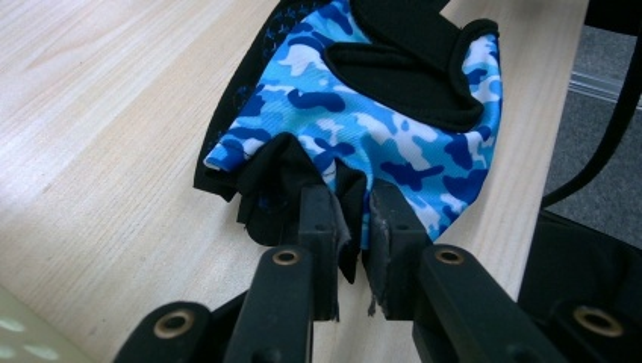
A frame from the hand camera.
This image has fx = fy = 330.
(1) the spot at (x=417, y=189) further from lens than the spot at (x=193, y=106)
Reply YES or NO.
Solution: NO
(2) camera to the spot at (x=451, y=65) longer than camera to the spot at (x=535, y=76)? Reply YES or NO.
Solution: NO
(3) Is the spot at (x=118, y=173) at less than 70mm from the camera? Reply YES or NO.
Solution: NO
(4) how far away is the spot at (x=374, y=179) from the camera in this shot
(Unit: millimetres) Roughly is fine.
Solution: approximately 95mm
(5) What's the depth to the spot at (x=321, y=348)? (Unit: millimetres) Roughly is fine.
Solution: approximately 111mm
